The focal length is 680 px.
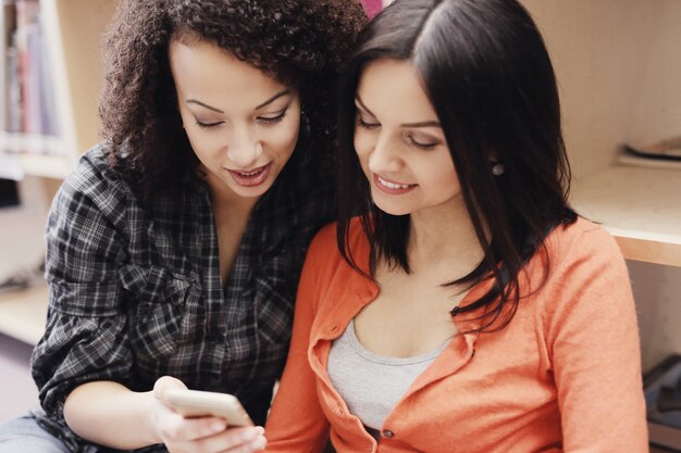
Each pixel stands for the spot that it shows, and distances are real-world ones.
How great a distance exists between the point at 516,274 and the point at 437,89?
10.1 inches

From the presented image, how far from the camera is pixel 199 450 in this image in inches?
32.0

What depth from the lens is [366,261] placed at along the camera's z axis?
40.3 inches

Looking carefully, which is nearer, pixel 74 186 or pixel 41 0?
pixel 74 186

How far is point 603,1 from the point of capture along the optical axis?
1093mm

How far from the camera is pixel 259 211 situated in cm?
112

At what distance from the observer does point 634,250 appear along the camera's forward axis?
881 mm

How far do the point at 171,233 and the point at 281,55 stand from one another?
37 cm

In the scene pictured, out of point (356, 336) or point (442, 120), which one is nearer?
point (442, 120)

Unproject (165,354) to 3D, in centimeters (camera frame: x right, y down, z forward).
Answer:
(-28, 21, 109)

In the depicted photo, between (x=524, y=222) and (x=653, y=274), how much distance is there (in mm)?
540

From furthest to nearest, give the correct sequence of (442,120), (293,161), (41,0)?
(41,0)
(293,161)
(442,120)

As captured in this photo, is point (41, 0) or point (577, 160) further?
point (41, 0)

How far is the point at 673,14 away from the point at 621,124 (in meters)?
0.21

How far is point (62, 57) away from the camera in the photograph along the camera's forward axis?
4.60 feet

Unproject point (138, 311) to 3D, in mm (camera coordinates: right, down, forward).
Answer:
(-331, 139, 1109)

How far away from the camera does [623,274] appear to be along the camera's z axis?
0.82 m

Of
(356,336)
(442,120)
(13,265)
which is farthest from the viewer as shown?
(13,265)

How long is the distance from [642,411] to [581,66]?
1.87ft

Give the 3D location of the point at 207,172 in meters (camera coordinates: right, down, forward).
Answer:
(-0.22, -0.09, 1.11)

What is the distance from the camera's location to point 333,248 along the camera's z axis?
1055mm

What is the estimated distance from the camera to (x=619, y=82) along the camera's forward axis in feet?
3.96

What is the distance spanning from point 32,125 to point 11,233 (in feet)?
1.63
